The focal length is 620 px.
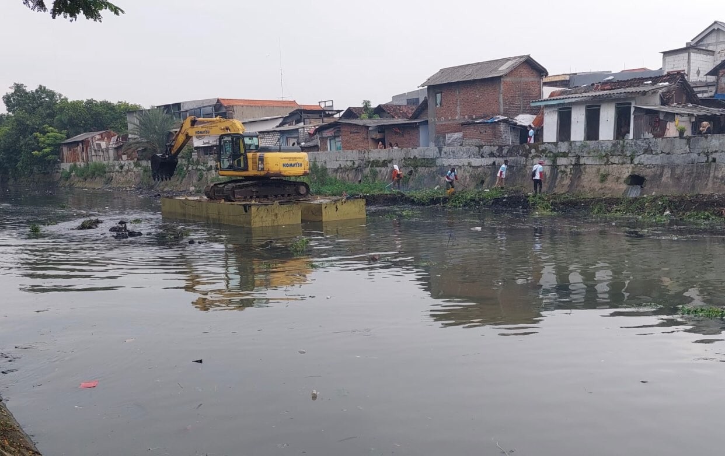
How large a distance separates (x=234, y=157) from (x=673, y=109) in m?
17.9

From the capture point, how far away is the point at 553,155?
24812mm

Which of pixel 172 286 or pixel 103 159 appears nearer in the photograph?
pixel 172 286

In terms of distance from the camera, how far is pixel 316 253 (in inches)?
575

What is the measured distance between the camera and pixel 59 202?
36.4m

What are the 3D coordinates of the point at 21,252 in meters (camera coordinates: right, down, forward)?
(-8.68, 0.62, 15.75)

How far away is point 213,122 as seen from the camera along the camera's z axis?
77.5ft

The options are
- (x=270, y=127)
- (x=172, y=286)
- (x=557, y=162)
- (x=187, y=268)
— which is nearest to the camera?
(x=172, y=286)

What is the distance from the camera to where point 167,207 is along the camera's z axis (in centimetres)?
2561

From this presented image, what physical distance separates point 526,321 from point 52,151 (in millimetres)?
58811

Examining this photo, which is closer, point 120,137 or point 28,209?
point 28,209

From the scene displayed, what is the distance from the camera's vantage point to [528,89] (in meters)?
36.5

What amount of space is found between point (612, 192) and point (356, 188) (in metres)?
12.8

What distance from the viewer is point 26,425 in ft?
17.6

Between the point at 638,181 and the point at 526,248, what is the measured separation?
9843mm

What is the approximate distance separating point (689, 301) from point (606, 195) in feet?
46.9

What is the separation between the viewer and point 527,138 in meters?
33.9

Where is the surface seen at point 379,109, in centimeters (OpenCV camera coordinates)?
(123, -848, 4409)

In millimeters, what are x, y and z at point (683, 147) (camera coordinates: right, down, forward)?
(10953, -2756, 21062)

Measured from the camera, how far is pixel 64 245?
16656 mm

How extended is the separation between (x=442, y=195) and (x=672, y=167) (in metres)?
9.03

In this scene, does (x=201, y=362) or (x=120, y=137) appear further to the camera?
(x=120, y=137)

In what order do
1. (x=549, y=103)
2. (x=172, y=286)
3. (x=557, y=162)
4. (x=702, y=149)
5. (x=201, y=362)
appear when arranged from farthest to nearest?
(x=549, y=103) > (x=557, y=162) > (x=702, y=149) > (x=172, y=286) > (x=201, y=362)
